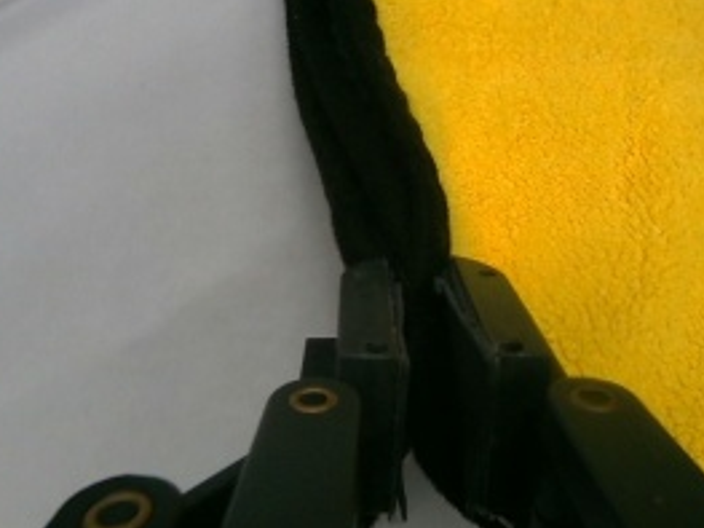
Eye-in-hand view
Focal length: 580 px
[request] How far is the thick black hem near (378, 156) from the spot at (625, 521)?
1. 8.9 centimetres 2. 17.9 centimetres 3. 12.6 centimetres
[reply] 1
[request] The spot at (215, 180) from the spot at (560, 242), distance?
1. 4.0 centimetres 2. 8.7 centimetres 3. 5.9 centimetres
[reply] 2
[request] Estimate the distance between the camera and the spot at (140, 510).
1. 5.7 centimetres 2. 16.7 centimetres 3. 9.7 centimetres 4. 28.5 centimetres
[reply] 1
